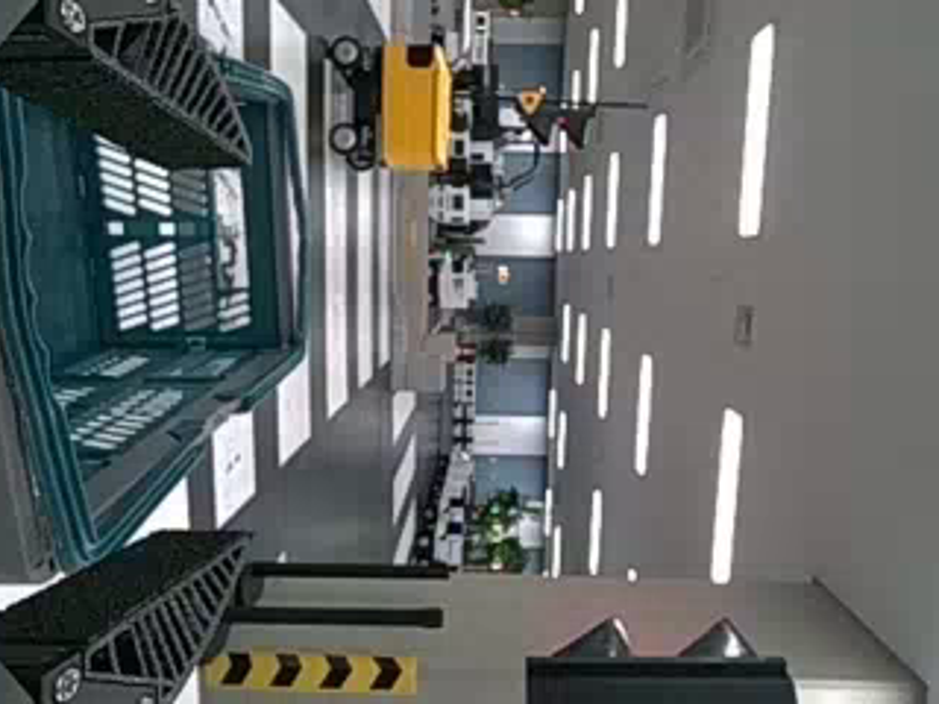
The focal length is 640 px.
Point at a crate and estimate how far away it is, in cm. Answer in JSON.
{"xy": [142, 321], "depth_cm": 47.6}
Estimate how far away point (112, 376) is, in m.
0.42
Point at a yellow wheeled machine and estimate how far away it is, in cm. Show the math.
Location: (397, 77)
Opposite edges: (390, 45), (390, 165)
Apparent size = 165 − 45 = 120 px
True size ≈ 71.6 cm
Depth = focal length × true size ÷ apparent size = 640 × 71.6 ÷ 120 = 381.9 cm
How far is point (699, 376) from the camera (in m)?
4.93
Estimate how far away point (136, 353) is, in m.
0.47
